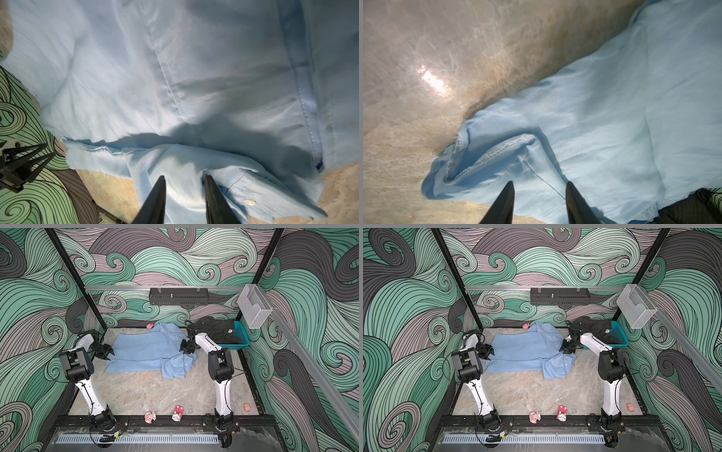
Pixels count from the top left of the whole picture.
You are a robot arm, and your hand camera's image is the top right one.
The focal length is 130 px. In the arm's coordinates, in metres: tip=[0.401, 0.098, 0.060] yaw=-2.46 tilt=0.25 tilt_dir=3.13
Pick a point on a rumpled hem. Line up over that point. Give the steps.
Rumpled hem: at (498, 149)
Going straight down, the gripper lands at: (531, 144)
Gap right in the picture ≈ -0.031 m
Gap up in the picture ≈ 0.000 m
Picture right, in the arm's axes = (cos(yaw), sin(yaw)) = (cos(-2.46), sin(-2.46)) = (-0.777, -0.630)
Picture up, in the arm's axes = (-sin(yaw), cos(yaw)) = (0.630, -0.777)
Move = gap right * picture right + gap up * picture up = -0.031 * (-0.777, -0.630) + 0.000 * (0.630, -0.777) = (0.024, 0.020) m
Target = tip + move = (0.401, 0.098) + (0.024, 0.020) = (0.425, 0.118) m
Length of the move = sqrt(0.024^2 + 0.020^2) = 0.031 m
Already lined up (within 0.02 m)? 0.031 >= 0.02, so no
